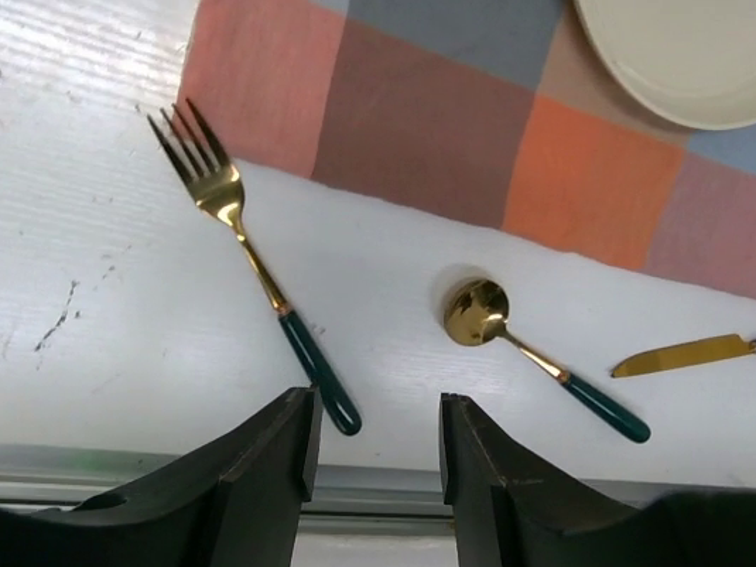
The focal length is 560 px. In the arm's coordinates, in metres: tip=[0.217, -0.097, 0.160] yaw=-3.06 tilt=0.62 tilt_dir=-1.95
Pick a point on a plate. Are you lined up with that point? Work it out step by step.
Plate: pixel (707, 61)
Spot straight below the gripper: (300, 281)
Error right in the image ≈ 0.223 m
Error up in the image ≈ 0.110 m
Image right, in the arm's axes = (cos(yaw), sin(yaw)) = (cos(-3.06), sin(-3.06)) = (-0.997, -0.082)
Image up, in the arm's axes = (-sin(yaw), cos(yaw)) = (0.082, -0.997)
Move = error right × image right + error up × image up = 0.223 × (-0.997, -0.082) + 0.110 × (0.082, -0.997) = (-0.213, -0.128) m
Goal = tip + move = (0.217, -0.097) + (-0.213, -0.128) = (0.004, -0.225) m
Distance to move = √((-0.213)² + (-0.128)²) = 0.249 m
Lined up (within 0.02 m)? 0.249 ≥ 0.02, so no
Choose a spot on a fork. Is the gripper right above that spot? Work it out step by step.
Fork: pixel (211, 180)
Spot straight below the gripper: (300, 281)
Error right in the image ≈ -0.039 m
Error up in the image ≈ 0.050 m
Image right, in the arm's axes = (cos(yaw), sin(yaw)) = (cos(-3.06), sin(-3.06)) = (-0.997, -0.082)
Image up, in the arm's axes = (-sin(yaw), cos(yaw)) = (0.082, -0.997)
Move = error right × image right + error up × image up = -0.039 × (-0.997, -0.082) + 0.050 × (0.082, -0.997) = (0.043, -0.047) m
Goal = tip + move = (0.217, -0.097) + (0.043, -0.047) = (0.260, -0.144) m
Distance to move = √(0.043² + (-0.047)²) = 0.064 m
Lined up (within 0.02 m)? 0.064 ≥ 0.02, so no
